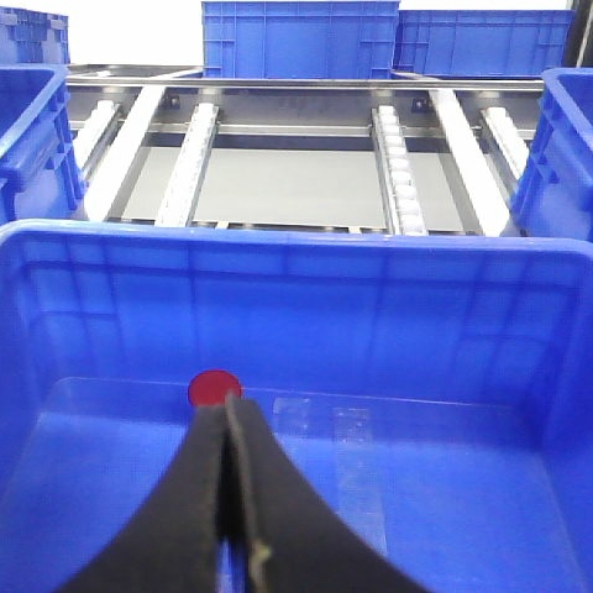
Which way should the end effector shift to line up with the blue crate at column 431, row 373, left or right?
Answer: Confirmed: right.
Let me know the depth of the blue crate at column 431, row 373.
Answer: Estimated at 49 centimetres.
